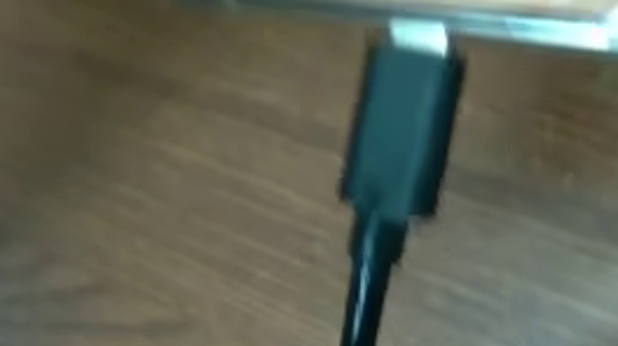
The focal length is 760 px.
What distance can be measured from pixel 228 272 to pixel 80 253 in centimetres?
7.6

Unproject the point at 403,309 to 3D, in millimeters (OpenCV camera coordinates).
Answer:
(34, 49, 271)

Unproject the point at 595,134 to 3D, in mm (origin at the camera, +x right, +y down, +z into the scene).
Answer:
(98, -13, 253)

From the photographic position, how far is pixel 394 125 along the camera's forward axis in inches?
3.47

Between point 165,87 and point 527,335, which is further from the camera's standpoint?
point 165,87

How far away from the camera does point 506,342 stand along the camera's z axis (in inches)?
9.97

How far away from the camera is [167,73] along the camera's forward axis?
1.113ft

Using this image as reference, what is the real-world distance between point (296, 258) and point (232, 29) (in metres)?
0.104

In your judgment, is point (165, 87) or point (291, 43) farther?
point (165, 87)

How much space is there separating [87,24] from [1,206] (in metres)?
0.095

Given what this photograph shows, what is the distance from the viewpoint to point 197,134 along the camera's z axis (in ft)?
1.067

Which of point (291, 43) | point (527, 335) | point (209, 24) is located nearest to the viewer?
point (527, 335)

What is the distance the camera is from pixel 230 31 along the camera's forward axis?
1.078 feet

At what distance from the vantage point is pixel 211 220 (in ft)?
1.030

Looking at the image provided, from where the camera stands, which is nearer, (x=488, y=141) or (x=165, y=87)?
(x=488, y=141)

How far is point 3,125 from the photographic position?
0.376 metres

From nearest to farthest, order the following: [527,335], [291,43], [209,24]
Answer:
[527,335] → [291,43] → [209,24]

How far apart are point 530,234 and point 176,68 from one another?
170 mm

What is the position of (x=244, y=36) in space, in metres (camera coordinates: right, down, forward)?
(-0.027, -0.058, 0.325)

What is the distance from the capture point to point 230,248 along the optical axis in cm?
30.7

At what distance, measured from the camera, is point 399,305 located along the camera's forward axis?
272 millimetres

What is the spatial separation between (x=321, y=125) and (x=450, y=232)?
2.68 inches

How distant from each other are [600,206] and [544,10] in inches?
7.37
